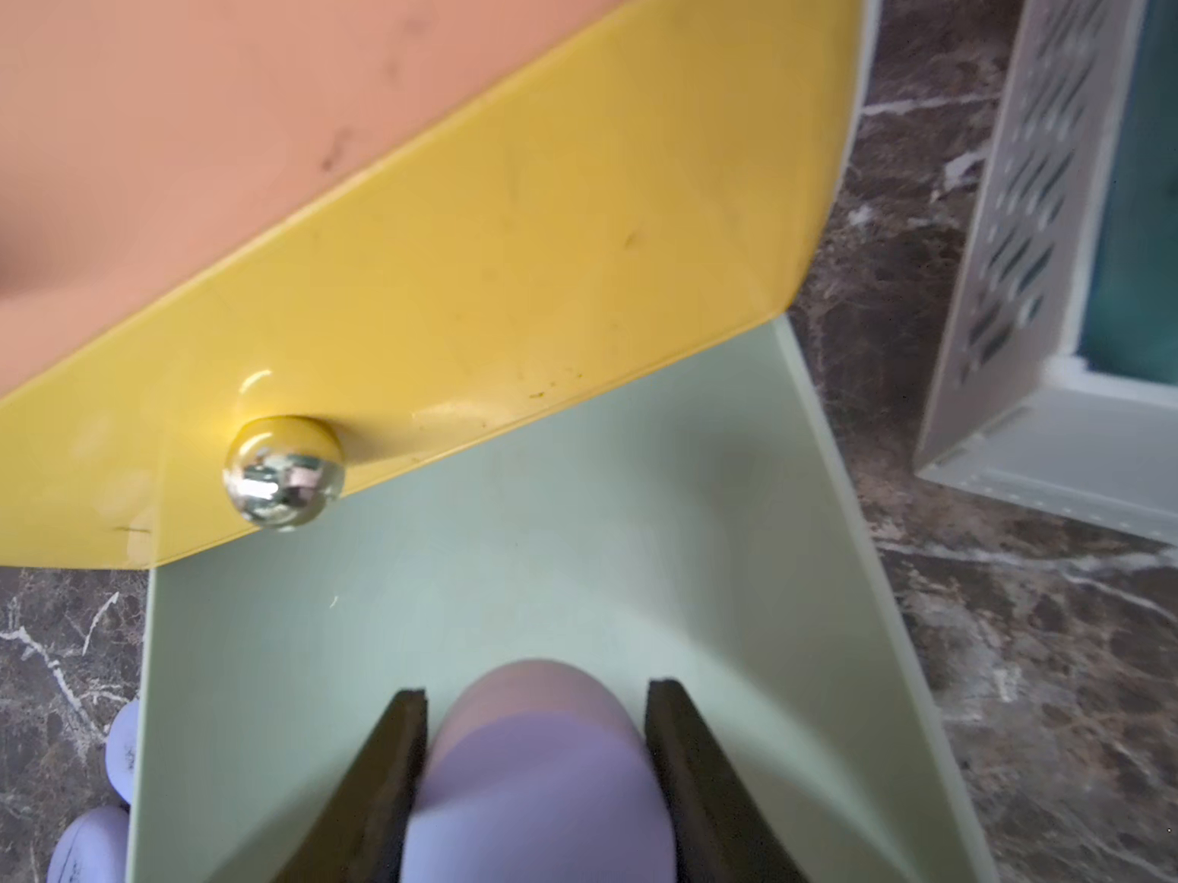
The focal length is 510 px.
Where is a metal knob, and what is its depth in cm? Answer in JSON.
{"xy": [283, 463], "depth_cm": 9.9}
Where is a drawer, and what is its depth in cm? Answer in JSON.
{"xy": [643, 539], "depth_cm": 19.3}
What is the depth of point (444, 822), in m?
0.072
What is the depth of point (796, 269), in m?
0.098
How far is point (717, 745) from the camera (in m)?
0.076
